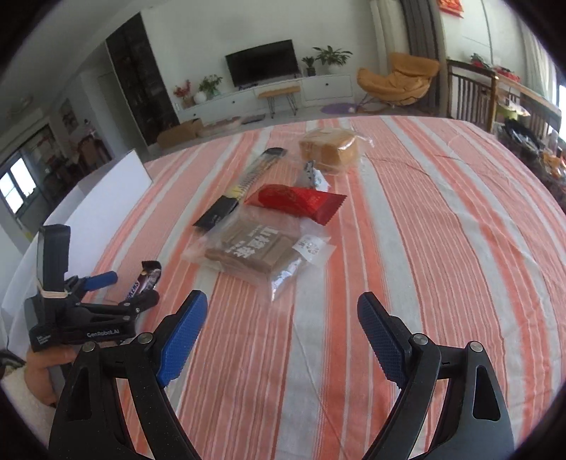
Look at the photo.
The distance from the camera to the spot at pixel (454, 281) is 5.9 in.
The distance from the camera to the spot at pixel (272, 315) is 6.9 in.
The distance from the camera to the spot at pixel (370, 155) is 12.7 in.
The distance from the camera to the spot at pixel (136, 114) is 100.2 in.
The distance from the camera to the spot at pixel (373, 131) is 15.2 in.
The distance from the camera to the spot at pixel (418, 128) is 14.8 in.
